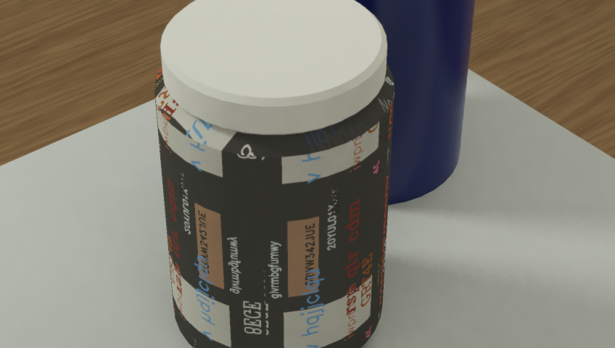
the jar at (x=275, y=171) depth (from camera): 16.5 inches
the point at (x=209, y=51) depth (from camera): 16.9 inches
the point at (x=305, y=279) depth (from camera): 17.8 inches
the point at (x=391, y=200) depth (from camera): 22.4 inches
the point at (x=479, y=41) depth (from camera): 74.5 inches
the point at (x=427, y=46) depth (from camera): 20.6 inches
